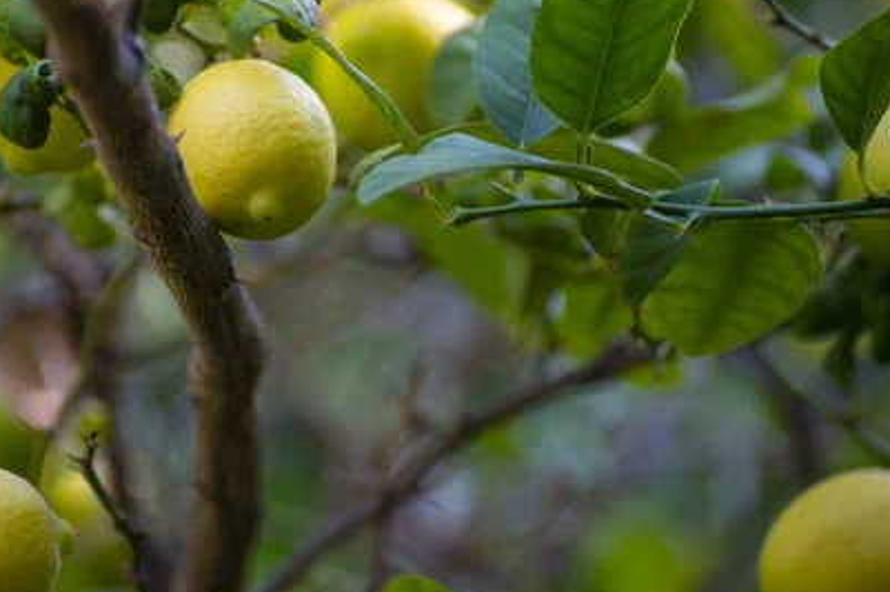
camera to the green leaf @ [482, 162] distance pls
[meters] 0.656 metres
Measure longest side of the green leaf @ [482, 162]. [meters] 0.085 metres
